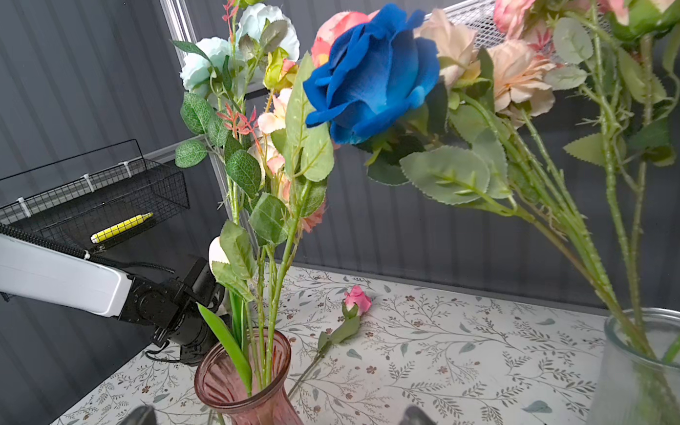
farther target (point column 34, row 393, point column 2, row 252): point column 34, row 393
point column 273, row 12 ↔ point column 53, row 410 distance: 32.3 inches
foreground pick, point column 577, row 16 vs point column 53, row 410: point column 577, row 16
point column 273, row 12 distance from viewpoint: 14.3 inches
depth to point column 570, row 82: 13.0 inches
